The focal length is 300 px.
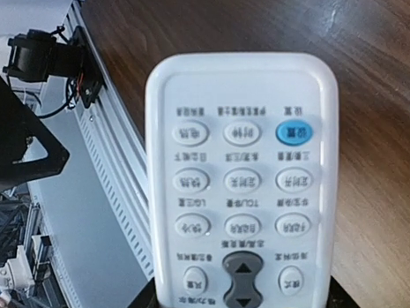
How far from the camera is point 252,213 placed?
71mm

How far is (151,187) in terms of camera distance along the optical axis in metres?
0.076

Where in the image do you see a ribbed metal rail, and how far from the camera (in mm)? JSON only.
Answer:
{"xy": [119, 187], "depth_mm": 433}

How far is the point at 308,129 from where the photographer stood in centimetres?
6.9

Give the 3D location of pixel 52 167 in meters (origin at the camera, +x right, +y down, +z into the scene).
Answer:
(-0.089, 0.009, 0.159)

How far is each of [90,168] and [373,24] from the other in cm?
47.5

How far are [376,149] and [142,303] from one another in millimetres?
195

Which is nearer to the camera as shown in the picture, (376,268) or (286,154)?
(286,154)

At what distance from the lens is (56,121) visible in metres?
0.642

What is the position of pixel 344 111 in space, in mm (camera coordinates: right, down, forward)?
(108, -32, 214)

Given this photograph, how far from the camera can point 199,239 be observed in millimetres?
73

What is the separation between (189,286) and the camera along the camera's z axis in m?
0.074

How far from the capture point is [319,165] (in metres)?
0.069

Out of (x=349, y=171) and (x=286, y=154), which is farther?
(x=349, y=171)

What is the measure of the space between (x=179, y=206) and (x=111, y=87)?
16.78 inches

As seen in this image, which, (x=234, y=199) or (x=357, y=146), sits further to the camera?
(x=357, y=146)

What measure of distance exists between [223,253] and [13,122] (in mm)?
186

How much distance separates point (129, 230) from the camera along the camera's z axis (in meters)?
0.422
